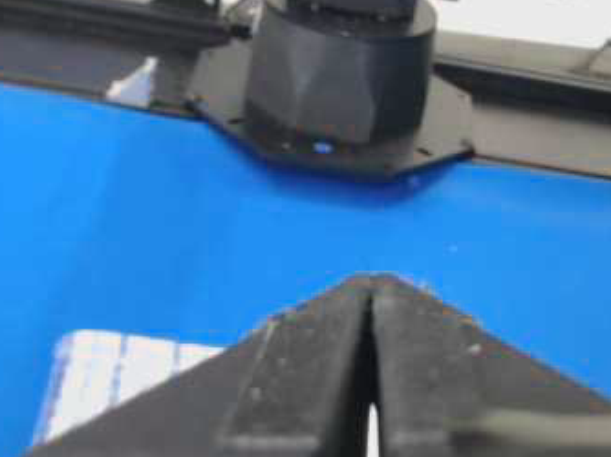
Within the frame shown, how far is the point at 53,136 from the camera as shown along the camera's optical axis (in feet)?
2.53

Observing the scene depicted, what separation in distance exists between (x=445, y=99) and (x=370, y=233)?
162 mm

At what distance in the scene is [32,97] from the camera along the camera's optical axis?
811 mm

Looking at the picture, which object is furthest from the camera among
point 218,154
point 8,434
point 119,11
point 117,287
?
point 119,11

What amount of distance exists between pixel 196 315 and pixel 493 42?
0.56 meters

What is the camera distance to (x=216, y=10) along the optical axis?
0.98 m

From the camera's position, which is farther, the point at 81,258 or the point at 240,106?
the point at 240,106

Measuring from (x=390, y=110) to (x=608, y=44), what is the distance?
430 mm

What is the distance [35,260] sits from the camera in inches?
25.57

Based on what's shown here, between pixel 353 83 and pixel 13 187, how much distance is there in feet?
0.70

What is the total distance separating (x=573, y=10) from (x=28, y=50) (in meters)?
0.57

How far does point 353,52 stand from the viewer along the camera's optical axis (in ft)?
2.40

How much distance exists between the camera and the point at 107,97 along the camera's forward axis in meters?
0.83

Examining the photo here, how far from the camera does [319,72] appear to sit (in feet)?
2.43

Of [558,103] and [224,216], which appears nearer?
[224,216]

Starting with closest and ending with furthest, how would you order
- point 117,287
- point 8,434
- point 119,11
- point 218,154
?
1. point 8,434
2. point 117,287
3. point 218,154
4. point 119,11

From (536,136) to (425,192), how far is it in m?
0.15

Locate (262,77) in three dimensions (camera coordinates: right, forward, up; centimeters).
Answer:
(-2.7, 77.2, 9.7)

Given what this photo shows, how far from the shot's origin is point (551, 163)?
2.805ft

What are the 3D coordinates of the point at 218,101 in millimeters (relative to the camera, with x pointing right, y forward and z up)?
(-57, 796, 84)

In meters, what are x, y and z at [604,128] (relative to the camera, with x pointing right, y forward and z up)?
(0.234, 0.921, 0.078)

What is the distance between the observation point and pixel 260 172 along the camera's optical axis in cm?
77.0
